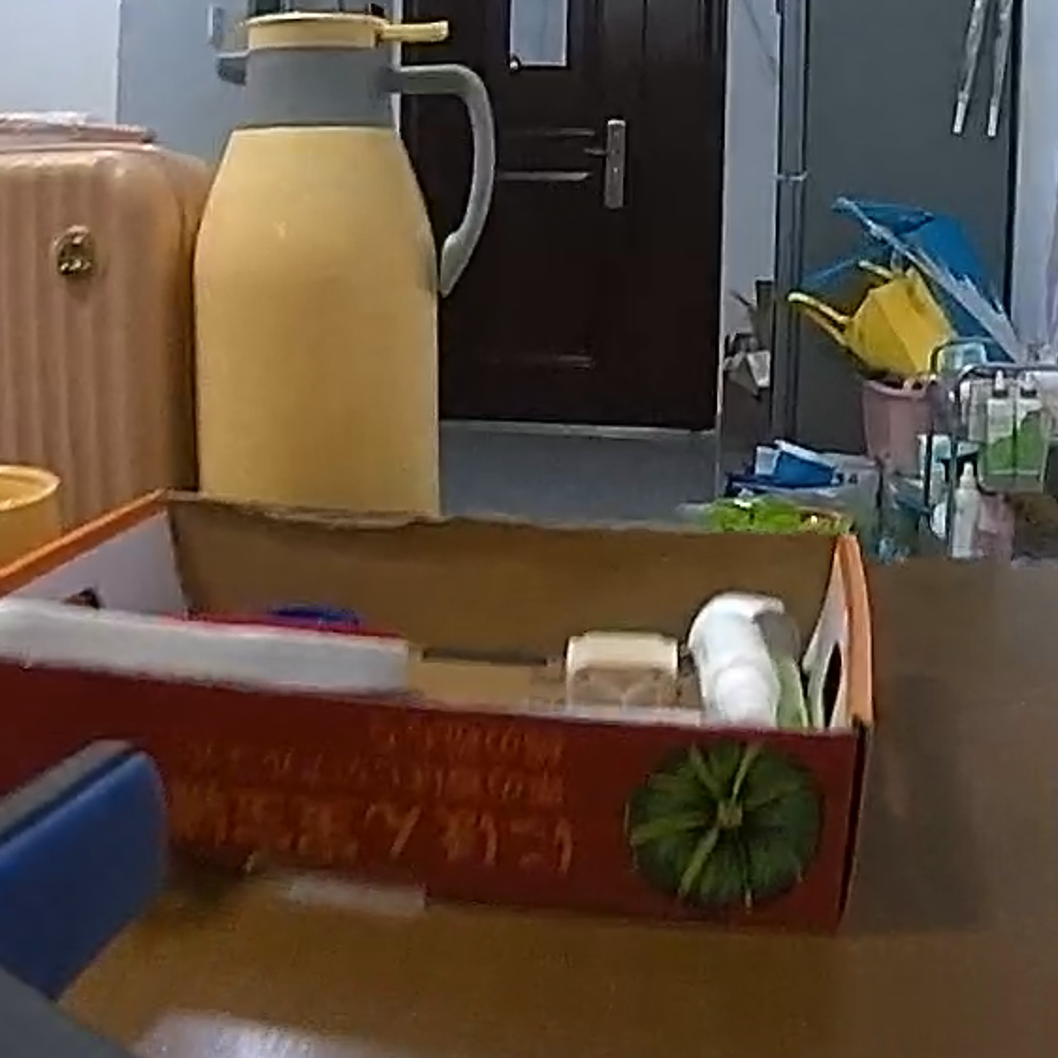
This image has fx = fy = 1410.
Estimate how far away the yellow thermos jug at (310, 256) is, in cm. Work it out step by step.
Physical span ≈ 14.7 cm
Endpoints: (198, 240), (457, 278)
Apparent span = √((457 − 198)² + (278 − 240)²) = 262 px
Depth = focal length × physical span ÷ apparent span = 1410 × 14.7 ÷ 262 = 79.1 cm
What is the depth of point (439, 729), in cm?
40.8
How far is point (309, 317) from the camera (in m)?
0.734
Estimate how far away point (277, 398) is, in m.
0.740
